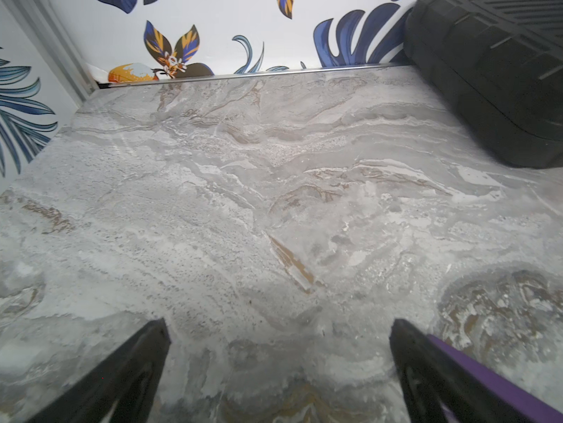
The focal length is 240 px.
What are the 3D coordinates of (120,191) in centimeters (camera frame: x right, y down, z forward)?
(-15.6, -1.9, 22.6)

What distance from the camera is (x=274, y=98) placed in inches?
12.48

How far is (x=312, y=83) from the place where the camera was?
33.5 centimetres

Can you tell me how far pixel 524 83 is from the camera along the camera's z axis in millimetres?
187

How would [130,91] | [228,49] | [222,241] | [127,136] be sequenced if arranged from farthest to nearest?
[228,49] > [130,91] > [127,136] > [222,241]

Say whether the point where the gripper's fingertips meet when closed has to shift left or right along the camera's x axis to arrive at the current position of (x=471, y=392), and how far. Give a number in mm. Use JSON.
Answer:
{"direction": "right", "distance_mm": 50}

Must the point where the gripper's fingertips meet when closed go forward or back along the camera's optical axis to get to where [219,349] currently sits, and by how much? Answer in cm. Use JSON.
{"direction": "forward", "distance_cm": 4.8}

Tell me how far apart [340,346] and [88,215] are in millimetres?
231

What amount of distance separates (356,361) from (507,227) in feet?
0.508

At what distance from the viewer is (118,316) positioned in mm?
159

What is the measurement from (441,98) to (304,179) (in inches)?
8.66

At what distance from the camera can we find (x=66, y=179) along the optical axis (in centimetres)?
24.0

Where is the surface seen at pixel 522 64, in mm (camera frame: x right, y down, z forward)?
(198, -113, 191)

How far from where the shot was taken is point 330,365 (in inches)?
5.46

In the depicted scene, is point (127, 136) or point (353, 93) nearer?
point (127, 136)

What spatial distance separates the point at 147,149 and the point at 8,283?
0.154m

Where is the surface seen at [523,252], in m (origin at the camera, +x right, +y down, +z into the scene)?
(0.173, 0.027, 0.173)

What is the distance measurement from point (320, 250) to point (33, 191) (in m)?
0.286

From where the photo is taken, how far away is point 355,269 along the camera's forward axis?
17.1 centimetres

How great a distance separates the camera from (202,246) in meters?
0.187

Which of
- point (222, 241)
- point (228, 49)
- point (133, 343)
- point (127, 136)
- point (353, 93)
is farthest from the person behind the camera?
point (228, 49)

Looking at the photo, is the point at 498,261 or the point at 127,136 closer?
the point at 498,261

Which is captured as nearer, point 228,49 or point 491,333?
point 491,333

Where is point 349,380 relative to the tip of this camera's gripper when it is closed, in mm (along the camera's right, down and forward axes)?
(38, 40, 37)

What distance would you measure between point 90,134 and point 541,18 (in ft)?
1.654

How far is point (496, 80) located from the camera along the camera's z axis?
0.210 m

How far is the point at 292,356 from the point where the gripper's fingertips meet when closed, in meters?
0.056
